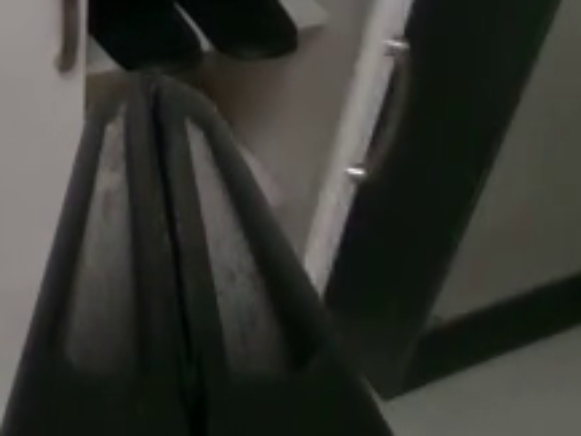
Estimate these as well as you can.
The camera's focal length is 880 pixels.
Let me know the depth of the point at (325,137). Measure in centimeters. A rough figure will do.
87 centimeters
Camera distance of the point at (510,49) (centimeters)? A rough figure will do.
93 centimeters
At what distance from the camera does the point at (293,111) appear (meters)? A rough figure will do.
0.91 meters
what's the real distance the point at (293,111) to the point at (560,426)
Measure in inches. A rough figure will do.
28 inches
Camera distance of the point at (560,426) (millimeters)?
1379 millimeters
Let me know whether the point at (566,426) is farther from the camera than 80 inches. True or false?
false
